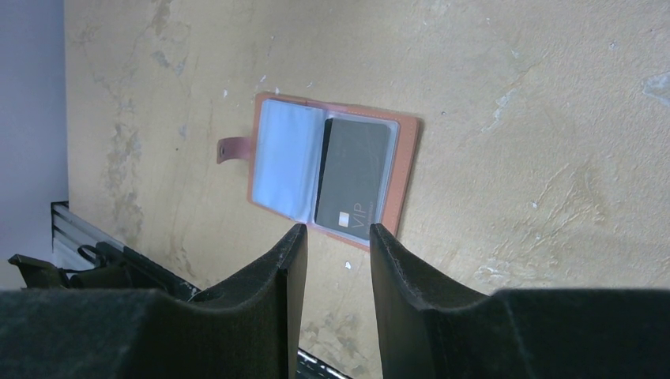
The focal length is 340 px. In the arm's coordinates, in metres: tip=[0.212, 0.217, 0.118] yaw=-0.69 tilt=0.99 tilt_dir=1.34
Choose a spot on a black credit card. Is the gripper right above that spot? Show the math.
Black credit card: at (355, 140)
Where the gripper would land: (426, 210)
Gap right in the image ≈ -0.052 m
Gap up in the image ≈ 0.050 m
Image right, in the arm's axes = (cos(yaw), sin(yaw)) = (cos(-0.69), sin(-0.69)) = (0.771, -0.637)
Image up, in the arm's axes = (-sin(yaw), cos(yaw)) = (0.637, 0.771)
Move = gap right × image right + gap up × image up = -0.052 × (0.771, -0.637) + 0.050 × (0.637, 0.771) = (-0.008, 0.072) m
Target = tip + move = (0.212, 0.217) + (-0.008, 0.072) = (0.204, 0.289) m
Length of the move = √((-0.008)² + 0.072²) = 0.072 m
Lined up (within 0.02 m)? 0.072 ≥ 0.02, so no
